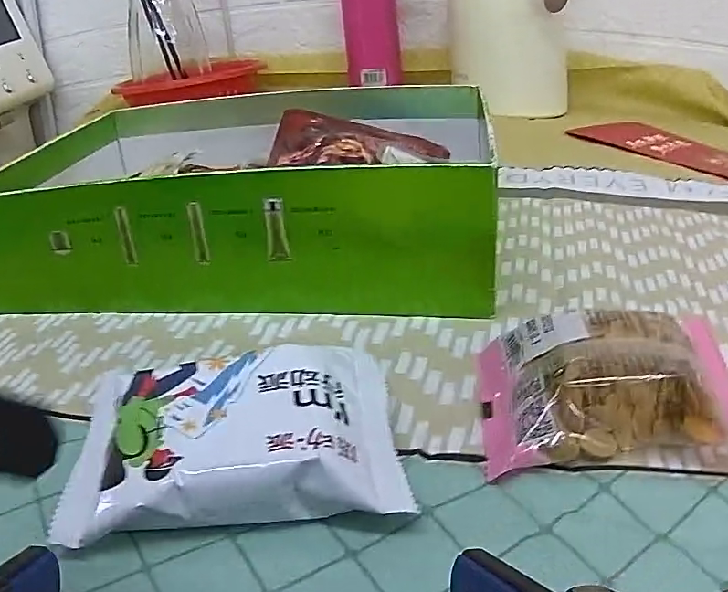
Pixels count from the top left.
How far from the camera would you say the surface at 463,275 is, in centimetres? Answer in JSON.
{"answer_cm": 28.6}
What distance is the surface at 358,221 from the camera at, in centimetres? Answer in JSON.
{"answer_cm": 28.1}
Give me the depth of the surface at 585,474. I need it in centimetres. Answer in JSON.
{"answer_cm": 20.1}
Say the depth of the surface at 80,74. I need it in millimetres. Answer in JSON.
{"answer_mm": 890}
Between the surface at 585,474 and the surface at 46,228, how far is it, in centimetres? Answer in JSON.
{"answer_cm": 26.0}
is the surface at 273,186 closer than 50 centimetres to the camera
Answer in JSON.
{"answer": true}
